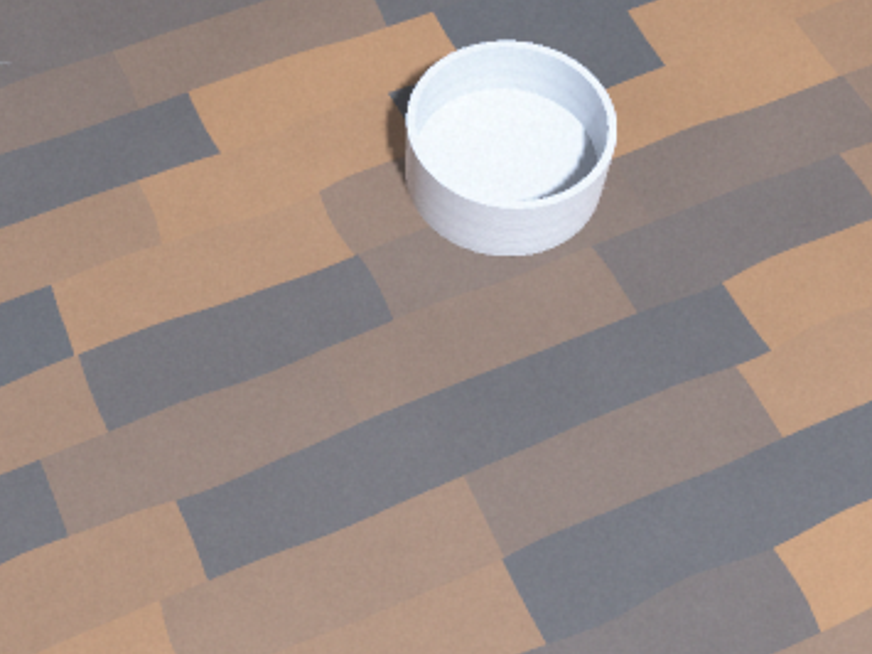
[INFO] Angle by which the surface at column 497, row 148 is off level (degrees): 0
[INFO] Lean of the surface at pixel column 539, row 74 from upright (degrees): 1
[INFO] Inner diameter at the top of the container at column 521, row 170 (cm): 4
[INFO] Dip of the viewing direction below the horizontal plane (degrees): 60
